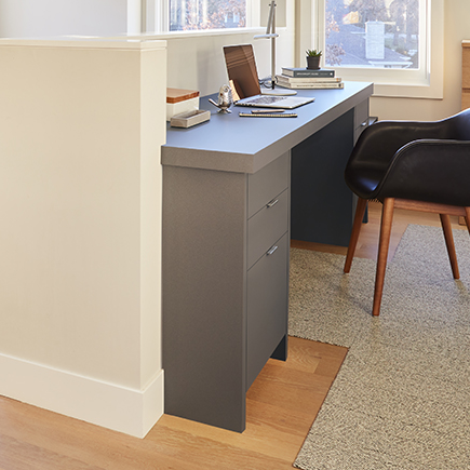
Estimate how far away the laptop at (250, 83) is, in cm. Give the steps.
Edge pixels: (225, 46), (297, 107)
True span: about 39.5 cm
Span in pixels = sqrt((297 - 225)^2 + (107 - 46)^2) = 94 px
Focal length: about 680 px
Distance = focal length * true span / span in pixels = 680 * 39.5 / 94 = 285.7 cm
